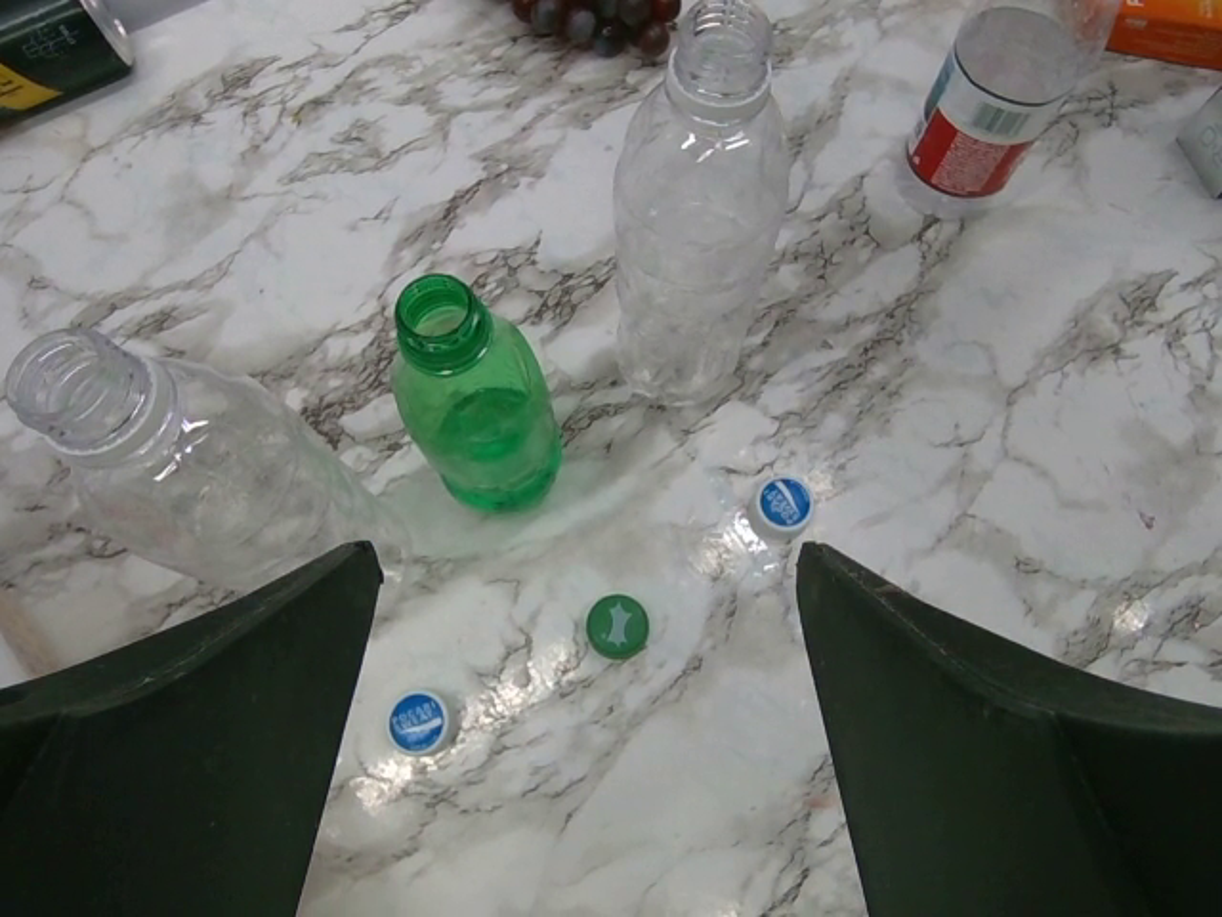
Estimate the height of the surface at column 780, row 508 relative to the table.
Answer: Approx. 1.5 cm.
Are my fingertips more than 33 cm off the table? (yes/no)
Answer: No.
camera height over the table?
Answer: Approx. 36.6 cm.
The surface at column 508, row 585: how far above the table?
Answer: Approx. 0.0 cm.
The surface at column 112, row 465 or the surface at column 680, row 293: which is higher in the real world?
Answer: The surface at column 112, row 465.
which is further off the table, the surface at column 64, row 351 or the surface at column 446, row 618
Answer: The surface at column 64, row 351.
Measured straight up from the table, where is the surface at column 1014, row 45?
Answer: Approx. 9.6 cm.
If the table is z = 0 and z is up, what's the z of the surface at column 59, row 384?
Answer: Approx. 20.5 cm.
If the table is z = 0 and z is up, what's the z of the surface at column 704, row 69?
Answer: Approx. 19.8 cm.
